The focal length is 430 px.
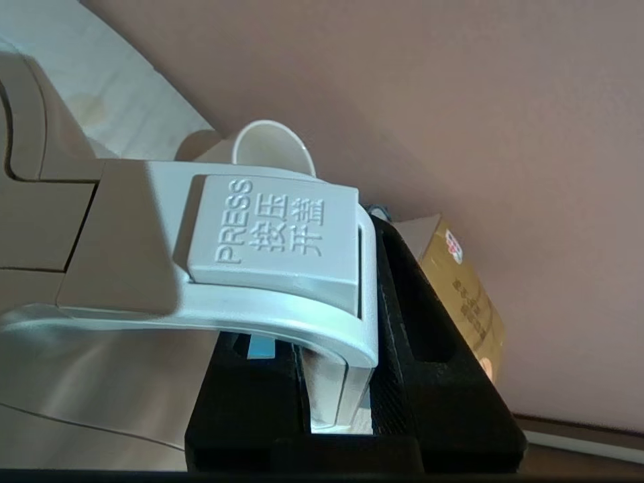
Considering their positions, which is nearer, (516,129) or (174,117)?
(516,129)

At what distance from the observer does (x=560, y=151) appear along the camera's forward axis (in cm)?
30.4

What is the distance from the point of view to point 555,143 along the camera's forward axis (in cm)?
30.1

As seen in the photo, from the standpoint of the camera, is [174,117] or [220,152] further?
[174,117]

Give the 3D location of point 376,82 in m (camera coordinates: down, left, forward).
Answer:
(-0.111, -0.037, 0.306)

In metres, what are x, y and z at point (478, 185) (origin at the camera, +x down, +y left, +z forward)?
(-0.044, -0.124, 0.352)

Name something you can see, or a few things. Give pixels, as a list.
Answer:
- lid-release button (272, 235)

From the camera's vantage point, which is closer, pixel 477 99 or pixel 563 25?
pixel 563 25

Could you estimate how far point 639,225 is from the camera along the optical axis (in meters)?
0.33

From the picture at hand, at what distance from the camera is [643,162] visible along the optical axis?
0.29m

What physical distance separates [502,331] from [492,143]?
16.7 centimetres

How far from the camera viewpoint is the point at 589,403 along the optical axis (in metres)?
0.59

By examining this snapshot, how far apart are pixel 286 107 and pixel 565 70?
194 mm

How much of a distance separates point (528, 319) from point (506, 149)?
241 millimetres

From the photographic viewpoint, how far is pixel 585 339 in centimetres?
47.3

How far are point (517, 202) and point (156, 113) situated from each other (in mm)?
301

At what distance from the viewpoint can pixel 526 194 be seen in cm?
34.4

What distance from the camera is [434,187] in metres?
0.37
